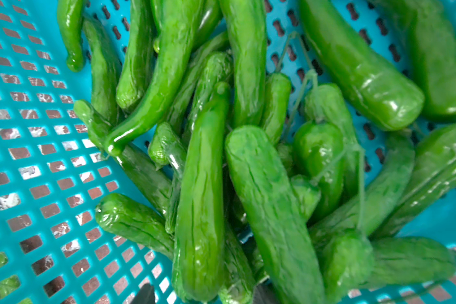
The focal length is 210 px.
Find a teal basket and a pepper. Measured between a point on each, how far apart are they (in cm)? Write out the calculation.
Teal basket: at (25, 282), depth ≈ 9.3 cm
Pepper: at (384, 95), depth ≈ 10.0 cm
Offset in the image plane ≈ 18.4 cm
Depth offset = 10.0 - 9.3 = 0.7 cm
Straight-line distance = √(offset in the image plane² + depth offset²) = √(18.4² + 0.7²) = 18.4 cm
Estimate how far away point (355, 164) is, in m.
0.108
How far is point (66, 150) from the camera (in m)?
0.136
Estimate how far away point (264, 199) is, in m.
0.085
